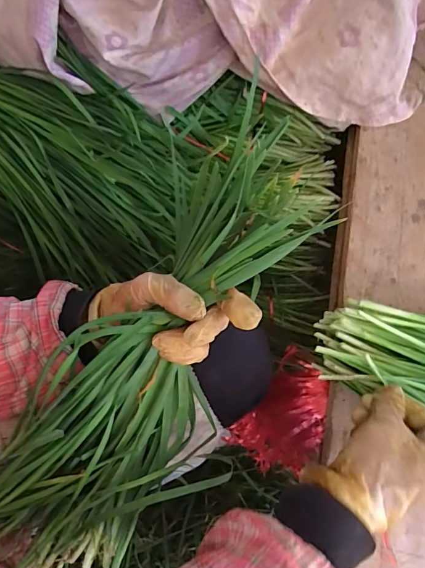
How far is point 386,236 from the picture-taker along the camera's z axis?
1.538 ft

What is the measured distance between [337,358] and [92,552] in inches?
11.67

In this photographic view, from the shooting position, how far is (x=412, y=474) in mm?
261

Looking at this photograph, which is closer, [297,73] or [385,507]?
[385,507]

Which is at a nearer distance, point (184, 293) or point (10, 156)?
point (184, 293)

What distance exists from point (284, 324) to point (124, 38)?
1.352ft

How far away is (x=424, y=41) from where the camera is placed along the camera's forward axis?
0.61 meters

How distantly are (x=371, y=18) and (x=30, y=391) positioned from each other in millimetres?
517

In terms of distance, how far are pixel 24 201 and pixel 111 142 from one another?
0.14 meters

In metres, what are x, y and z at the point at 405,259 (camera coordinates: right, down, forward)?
(0.206, -0.019, 0.460)

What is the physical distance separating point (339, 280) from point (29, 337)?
0.33 meters

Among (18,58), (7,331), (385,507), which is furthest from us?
(18,58)

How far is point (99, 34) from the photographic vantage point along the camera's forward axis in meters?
0.44

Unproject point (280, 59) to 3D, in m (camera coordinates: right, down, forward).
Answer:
(0.070, -0.252, 0.494)

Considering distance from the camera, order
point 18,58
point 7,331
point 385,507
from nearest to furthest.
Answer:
point 385,507 < point 7,331 < point 18,58

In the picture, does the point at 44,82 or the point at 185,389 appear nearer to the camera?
the point at 185,389

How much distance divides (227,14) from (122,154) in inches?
7.10

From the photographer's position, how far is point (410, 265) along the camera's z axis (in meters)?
0.46

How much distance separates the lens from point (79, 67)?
47.4cm

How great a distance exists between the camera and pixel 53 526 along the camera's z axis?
0.28 metres

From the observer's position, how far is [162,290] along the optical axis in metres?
0.28

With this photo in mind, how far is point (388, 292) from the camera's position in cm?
43.3

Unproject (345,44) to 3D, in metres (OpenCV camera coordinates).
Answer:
(0.136, -0.253, 0.477)
